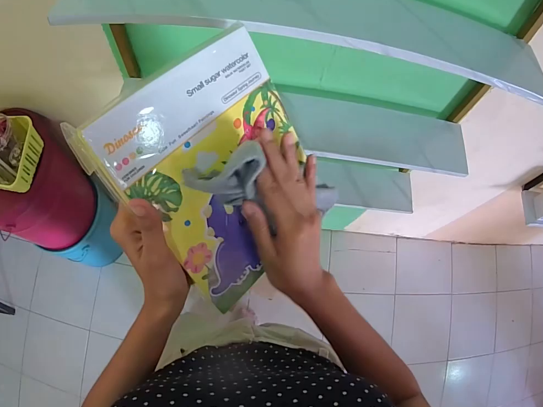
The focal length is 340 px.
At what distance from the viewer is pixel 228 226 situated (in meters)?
0.287

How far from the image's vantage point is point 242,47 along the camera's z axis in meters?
0.258

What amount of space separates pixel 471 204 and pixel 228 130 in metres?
0.975

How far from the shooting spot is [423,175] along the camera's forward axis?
0.991 m

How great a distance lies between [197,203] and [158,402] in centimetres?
15.4

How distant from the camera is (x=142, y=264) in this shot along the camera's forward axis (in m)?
0.241

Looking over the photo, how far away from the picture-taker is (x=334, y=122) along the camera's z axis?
1.753ft

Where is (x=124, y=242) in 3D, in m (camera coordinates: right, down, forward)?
(-0.111, 0.032, 0.242)

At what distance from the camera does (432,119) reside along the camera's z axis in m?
0.560

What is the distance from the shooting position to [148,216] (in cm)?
22.0

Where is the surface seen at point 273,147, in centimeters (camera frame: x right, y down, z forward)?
(0.2, -4.7, 28.4)

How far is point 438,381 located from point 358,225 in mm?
813

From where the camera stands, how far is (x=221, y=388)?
213mm

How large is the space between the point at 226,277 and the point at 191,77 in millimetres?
172

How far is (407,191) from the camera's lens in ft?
2.547

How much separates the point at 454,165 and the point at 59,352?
1.462 m

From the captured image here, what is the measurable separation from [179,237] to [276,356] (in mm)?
153

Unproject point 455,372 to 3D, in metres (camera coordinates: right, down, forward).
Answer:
(0.842, 0.765, 1.220)

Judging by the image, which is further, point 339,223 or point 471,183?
point 339,223
